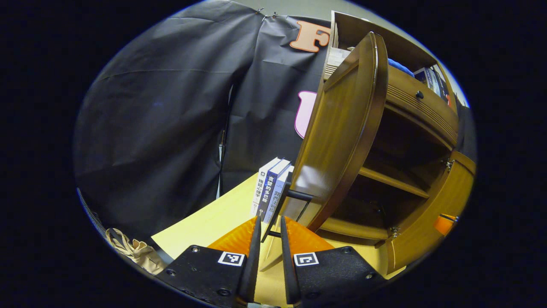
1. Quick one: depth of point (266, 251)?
37.5 centimeters.
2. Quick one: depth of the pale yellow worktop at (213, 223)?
46.4 centimeters.
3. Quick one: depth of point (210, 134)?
59.3 centimeters.
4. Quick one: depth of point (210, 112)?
51.0 centimeters.
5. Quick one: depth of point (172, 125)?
38.7 centimeters.
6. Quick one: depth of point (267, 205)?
48.6 centimeters.
